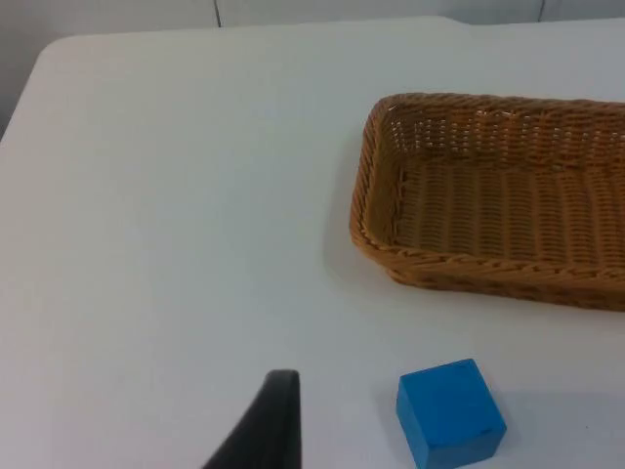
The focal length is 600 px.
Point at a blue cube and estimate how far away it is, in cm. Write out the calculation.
Pixel: (449, 413)
Endpoints: (402, 431), (494, 400)
Size in the image = √((494 - 402)² + (431 - 400)²) = 97 px
Real size ≈ 6.4 cm
Depth = focal length · real size / size in the image = 600 · 6.4 / 97 = 39.6 cm
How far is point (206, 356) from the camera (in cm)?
44.9
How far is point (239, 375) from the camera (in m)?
0.438
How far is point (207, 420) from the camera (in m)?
0.417
